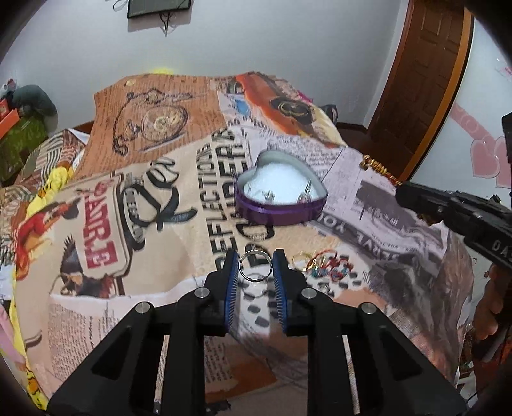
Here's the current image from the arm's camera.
- the tin located at (x=278, y=211) real width (m): 0.100
